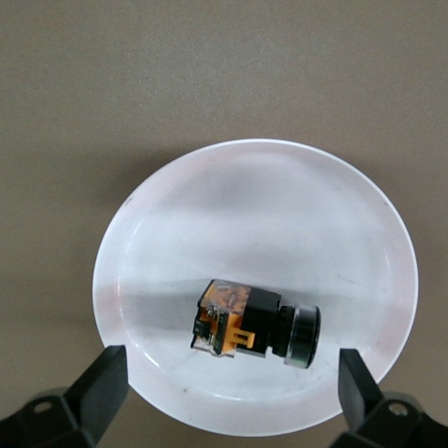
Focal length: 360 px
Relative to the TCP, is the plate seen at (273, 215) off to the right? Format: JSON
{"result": true}
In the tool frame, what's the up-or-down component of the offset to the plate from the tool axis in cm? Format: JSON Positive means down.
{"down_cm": -6.0}
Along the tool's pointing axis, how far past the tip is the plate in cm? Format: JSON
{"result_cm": 5.4}
